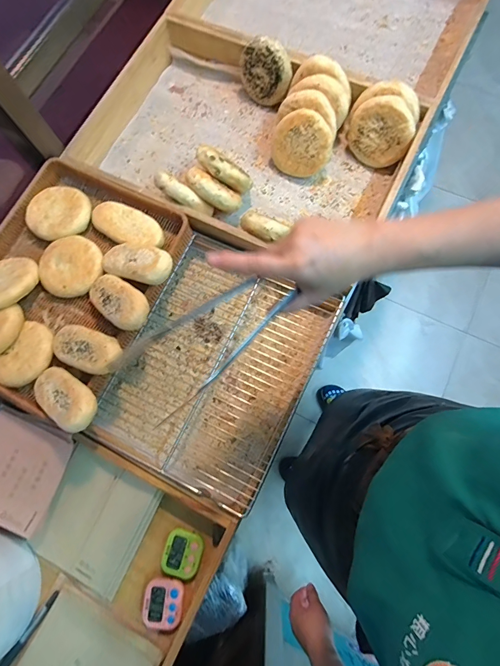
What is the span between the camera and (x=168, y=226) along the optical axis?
0.657m

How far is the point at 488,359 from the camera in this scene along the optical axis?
1419 millimetres

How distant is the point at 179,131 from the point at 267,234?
380mm

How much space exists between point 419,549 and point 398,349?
1.256 m

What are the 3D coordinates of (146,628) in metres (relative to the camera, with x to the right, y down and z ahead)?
(-0.160, 0.457, 0.539)

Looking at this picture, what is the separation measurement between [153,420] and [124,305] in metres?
0.210

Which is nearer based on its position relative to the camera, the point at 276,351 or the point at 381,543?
the point at 381,543

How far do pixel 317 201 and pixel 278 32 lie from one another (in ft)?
1.595

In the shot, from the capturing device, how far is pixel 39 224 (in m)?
0.625

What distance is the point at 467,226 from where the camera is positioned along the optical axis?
0.318 meters

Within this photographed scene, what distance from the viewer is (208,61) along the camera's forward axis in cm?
79.6

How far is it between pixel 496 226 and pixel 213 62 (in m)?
0.769

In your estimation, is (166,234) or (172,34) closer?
(166,234)

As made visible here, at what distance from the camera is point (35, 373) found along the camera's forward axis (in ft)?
1.823

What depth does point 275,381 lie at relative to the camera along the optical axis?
0.613 metres

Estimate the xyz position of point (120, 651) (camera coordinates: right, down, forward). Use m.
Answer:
(-0.194, 0.477, 0.523)

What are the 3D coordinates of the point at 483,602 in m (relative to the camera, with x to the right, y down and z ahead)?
(0.133, 0.154, 0.200)

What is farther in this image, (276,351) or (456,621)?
(276,351)

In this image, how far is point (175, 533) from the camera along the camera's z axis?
56.3cm

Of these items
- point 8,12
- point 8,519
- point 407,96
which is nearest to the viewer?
point 8,519

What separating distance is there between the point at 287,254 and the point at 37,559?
24.99 inches

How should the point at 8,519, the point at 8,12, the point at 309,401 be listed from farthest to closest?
the point at 309,401
the point at 8,12
the point at 8,519

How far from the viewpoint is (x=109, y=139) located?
2.512ft
